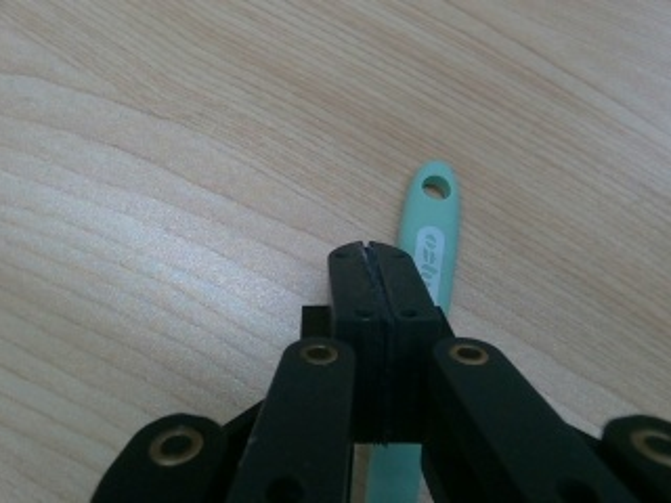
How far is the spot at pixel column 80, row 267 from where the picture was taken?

113 mm

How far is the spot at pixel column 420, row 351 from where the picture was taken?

76 mm

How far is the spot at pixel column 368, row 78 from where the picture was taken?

139 mm

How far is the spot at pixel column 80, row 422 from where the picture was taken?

102 mm

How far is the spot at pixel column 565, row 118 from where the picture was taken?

139 mm

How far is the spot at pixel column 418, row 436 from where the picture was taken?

78 mm

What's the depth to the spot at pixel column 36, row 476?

98 mm

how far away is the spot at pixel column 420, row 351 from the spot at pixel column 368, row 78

93 mm

